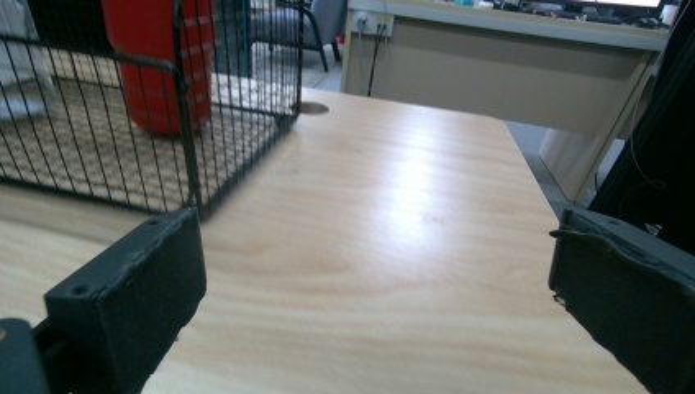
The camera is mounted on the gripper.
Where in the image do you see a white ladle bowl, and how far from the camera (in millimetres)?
Can't see any white ladle bowl

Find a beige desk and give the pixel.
x=492, y=56

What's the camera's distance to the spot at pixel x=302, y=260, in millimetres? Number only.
212

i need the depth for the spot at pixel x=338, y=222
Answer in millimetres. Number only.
247

